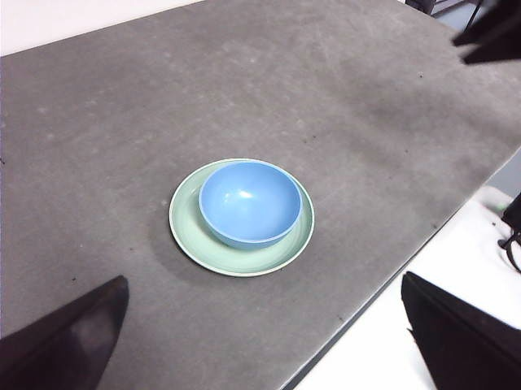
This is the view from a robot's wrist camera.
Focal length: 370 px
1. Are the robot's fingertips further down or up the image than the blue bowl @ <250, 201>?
down
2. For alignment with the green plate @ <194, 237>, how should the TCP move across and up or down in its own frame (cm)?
left 9.9 cm, then down 15.7 cm
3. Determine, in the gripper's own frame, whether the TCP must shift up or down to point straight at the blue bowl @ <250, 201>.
down
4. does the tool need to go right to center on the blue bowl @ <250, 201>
no
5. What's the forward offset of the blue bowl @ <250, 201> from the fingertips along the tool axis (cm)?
about 40.3 cm
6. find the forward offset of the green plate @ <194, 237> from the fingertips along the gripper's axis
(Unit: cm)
about 34.2 cm
